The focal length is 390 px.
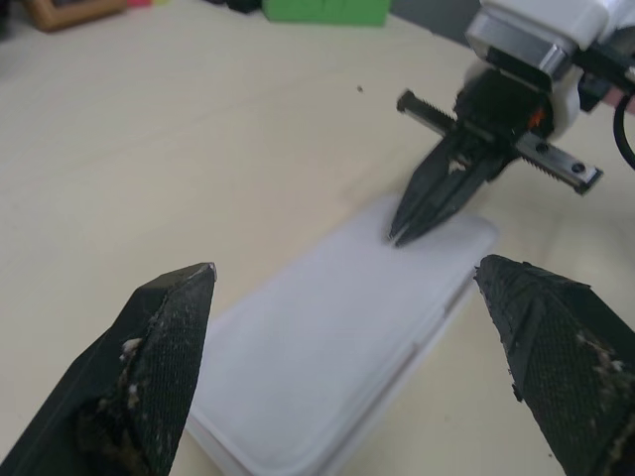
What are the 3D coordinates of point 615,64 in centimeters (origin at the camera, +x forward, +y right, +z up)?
(16.9, 12.9, 7.5)

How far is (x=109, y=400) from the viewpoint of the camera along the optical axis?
0.178 ft

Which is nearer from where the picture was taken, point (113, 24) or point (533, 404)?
point (533, 404)

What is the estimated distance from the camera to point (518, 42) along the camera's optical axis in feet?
0.561

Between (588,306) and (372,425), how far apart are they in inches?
5.69

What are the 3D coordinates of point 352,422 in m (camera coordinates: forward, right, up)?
(0.188, 0.017, -0.088)

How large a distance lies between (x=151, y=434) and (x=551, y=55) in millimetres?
197

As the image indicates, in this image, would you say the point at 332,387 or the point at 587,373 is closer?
the point at 587,373

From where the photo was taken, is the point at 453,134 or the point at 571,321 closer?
the point at 571,321

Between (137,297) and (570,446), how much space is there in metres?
0.080

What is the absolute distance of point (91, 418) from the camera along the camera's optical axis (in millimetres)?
54

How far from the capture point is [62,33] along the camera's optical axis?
0.429 m

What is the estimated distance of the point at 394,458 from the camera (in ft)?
0.592

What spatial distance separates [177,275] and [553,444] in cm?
8.1

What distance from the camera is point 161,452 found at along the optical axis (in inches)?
2.60

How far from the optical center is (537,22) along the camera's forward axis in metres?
0.164

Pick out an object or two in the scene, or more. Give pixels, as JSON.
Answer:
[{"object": "lid", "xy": [337, 338]}]

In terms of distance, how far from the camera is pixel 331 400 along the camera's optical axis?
0.193 m
